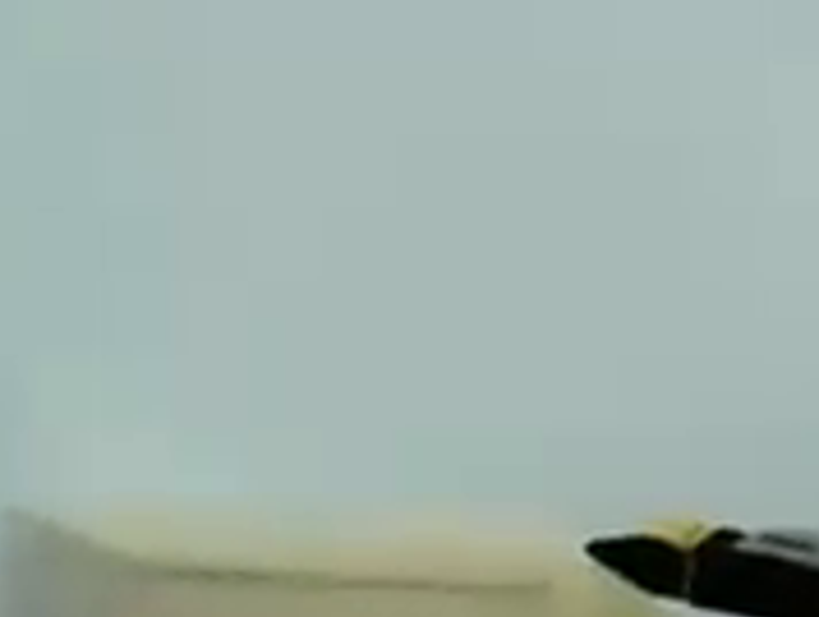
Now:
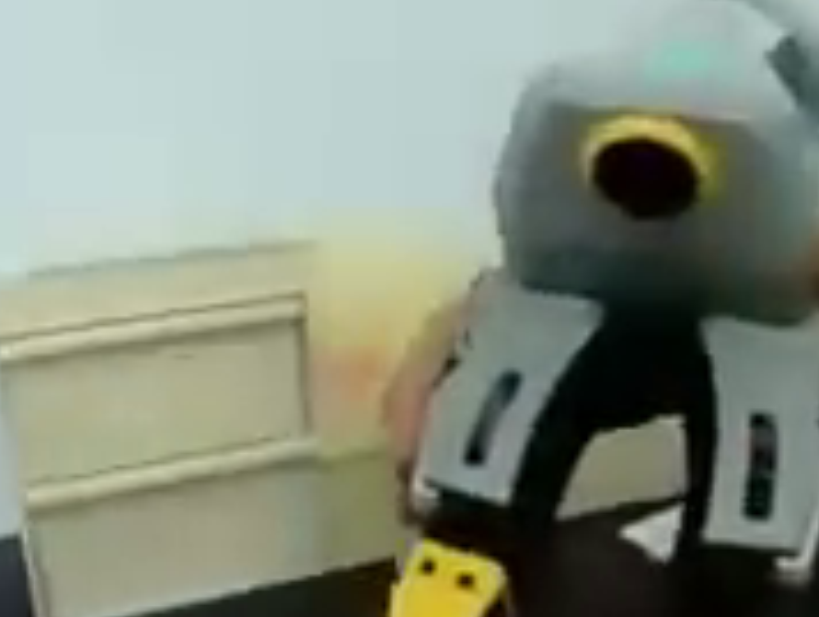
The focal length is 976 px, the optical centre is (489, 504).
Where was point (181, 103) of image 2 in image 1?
[292, 325]
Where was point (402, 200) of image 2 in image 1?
[505, 497]
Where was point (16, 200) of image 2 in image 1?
[69, 393]
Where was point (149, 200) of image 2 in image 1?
[231, 437]
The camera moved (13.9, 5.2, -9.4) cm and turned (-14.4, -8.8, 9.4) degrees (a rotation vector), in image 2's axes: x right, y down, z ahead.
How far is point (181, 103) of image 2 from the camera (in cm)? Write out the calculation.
Same point in image 1: (292, 325)
Lens distortion: too large to triangulate
Depth ≈ 54.6 cm
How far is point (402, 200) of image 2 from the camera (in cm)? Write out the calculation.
Same point in image 1: (505, 497)
Lens distortion: too large to triangulate
Depth ≈ 62.9 cm
